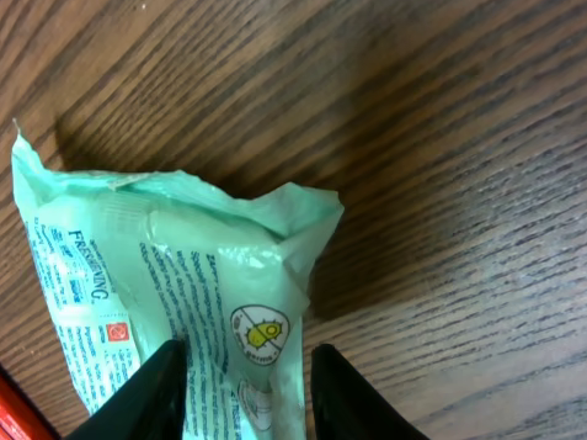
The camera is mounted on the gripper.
**How far does the mint-green plastic snack pouch sit from the gripper fingertips? [centimetres]**
3.2

